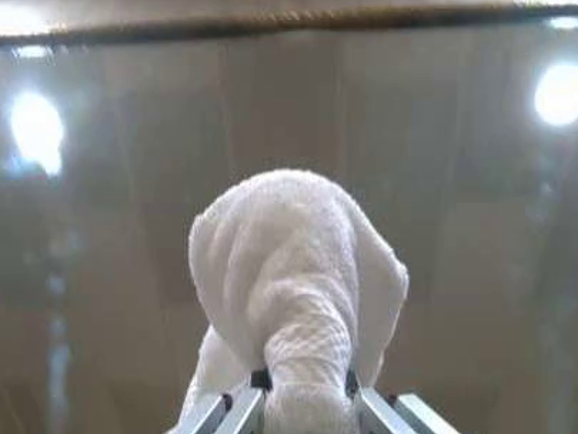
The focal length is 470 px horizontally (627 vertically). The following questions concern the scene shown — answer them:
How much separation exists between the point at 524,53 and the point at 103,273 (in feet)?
4.145

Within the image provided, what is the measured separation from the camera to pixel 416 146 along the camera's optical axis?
3.974ft

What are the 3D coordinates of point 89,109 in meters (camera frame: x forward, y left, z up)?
(1.193, 0.524, 0.213)

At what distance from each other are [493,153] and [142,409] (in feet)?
4.513

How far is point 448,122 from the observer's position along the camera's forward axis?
3.873 feet

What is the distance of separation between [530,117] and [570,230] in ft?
1.032

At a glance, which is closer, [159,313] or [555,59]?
[555,59]

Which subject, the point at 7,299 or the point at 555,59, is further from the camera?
the point at 7,299

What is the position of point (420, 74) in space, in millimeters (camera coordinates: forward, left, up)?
(1129, -317, 260)

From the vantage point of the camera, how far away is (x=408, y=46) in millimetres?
1119

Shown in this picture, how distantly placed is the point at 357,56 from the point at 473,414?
1.105m

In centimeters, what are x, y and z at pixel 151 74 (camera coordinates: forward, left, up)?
(114.6, 34.4, 26.7)

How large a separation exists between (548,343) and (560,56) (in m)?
0.737

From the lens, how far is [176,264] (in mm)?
1409

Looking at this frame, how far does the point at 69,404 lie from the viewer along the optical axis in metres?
1.728

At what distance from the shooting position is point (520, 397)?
161.2 centimetres

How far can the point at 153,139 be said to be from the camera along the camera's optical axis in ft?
4.009

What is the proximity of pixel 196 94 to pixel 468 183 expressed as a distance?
744 millimetres

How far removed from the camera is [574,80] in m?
1.129

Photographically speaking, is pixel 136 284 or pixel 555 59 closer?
pixel 555 59

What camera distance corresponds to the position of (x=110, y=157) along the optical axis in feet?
4.111
